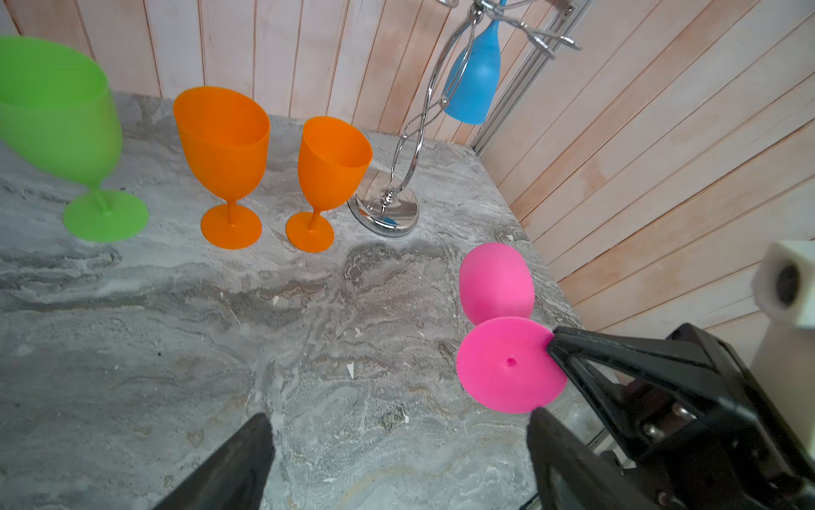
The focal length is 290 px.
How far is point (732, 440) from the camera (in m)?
0.148
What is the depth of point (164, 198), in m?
0.386
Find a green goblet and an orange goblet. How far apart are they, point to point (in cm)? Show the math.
Green goblet: pixel (60, 128), depth ≈ 22.4 cm
Orange goblet: pixel (222, 121), depth ≈ 31.5 cm
Difference across the image ≈ 8.5 cm
Depth difference = 31.5 - 22.4 = 9.1 cm
Straight-line distance = √(difference across the image² + depth difference²) = √(8.5² + 9.1²) = 12.5 cm
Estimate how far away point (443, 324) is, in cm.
47.7
